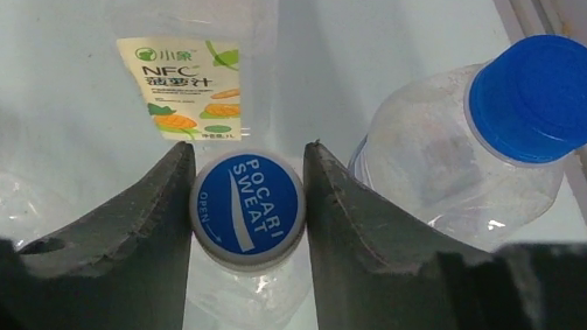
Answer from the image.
Input: Can you estimate how wide the small round blue-topped plastic cap @ (245, 199) actually is? No need to be exact.
Output: 3 cm.
Input: Distance of the small round blue-topped plastic cap @ (245, 199) from the lens? No need to be exact.
Output: 12 cm.
Input: How far from the camera would you say the blue cap @ (544, 93) is? No need to be exact.
Output: 12 cm.
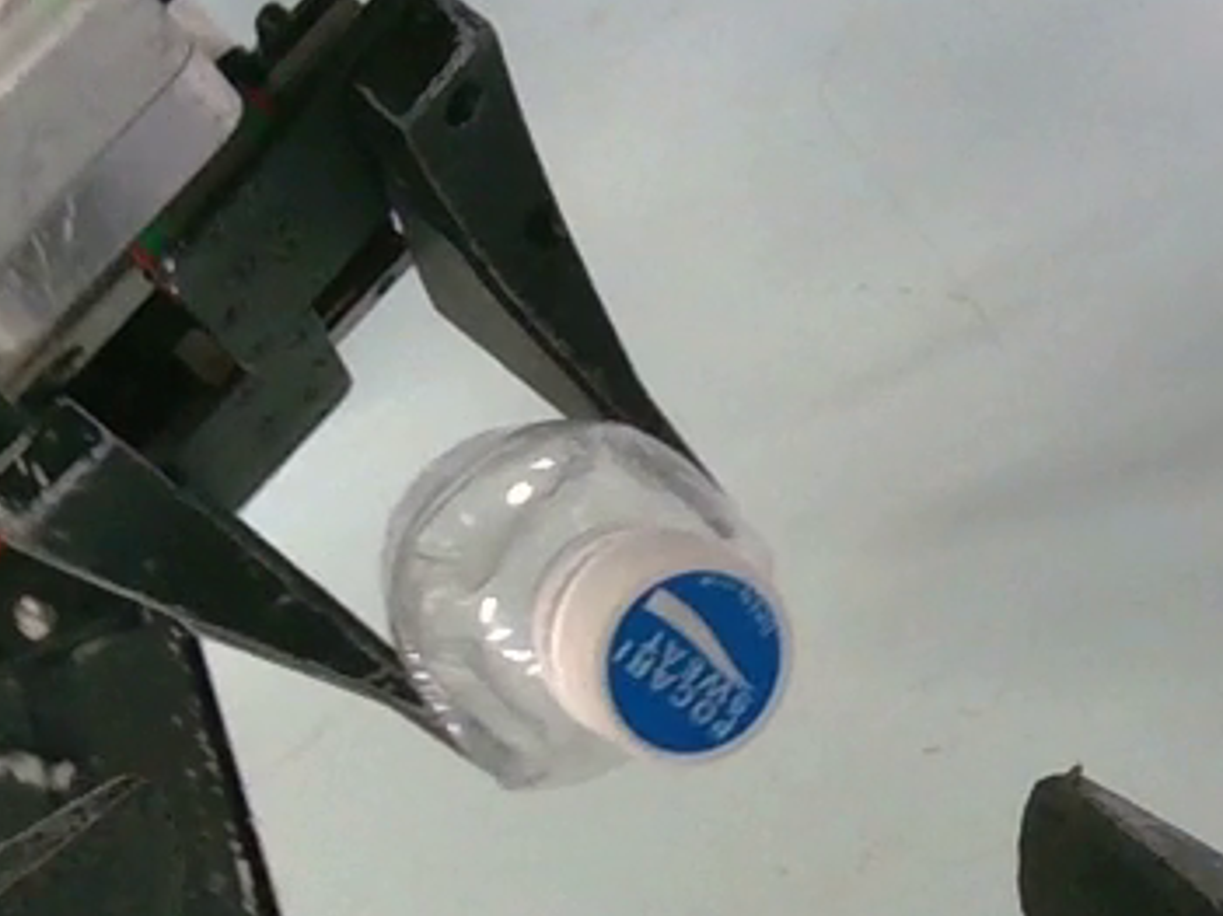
Input: Can you estimate how wide the white cap @ (665, 638) actually is? No need to be exact.
Output: 3 cm.
Input: Distance of the white cap @ (665, 638) from the lens? No need to be exact.
Output: 19 cm.
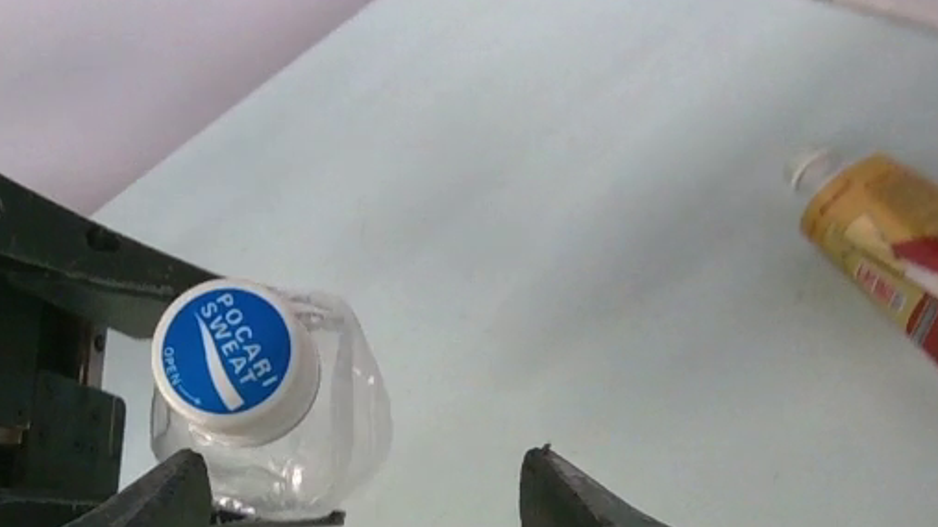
Input: Distance of the bottle @ (269, 400) from the lens? No need to be exact.
Output: 15 cm.
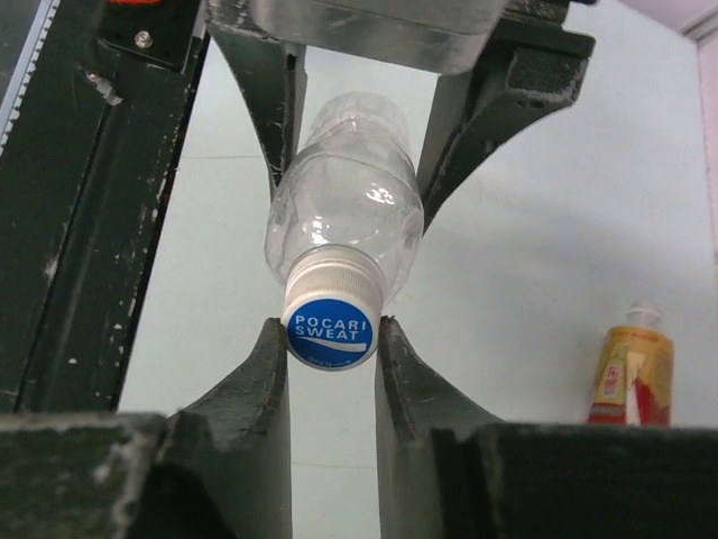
Input: Distance of the bottle cap @ (336, 280) from the lens? No need to be exact.
Output: 14 cm.
